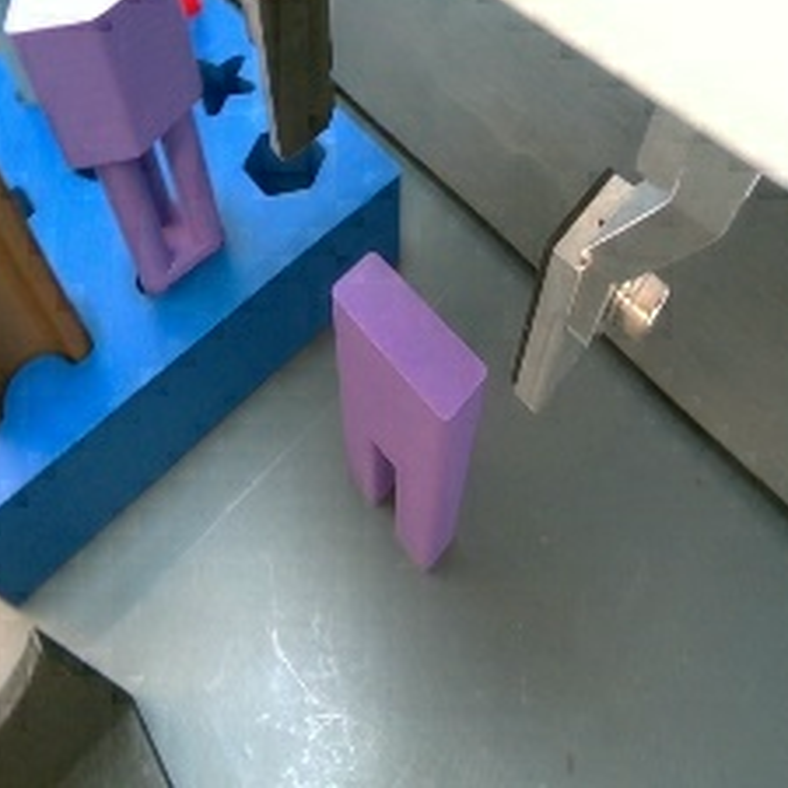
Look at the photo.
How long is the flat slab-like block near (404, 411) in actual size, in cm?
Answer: Roughly 10.0cm at its longest.
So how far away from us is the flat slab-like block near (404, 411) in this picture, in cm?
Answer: Maybe 17.7cm.
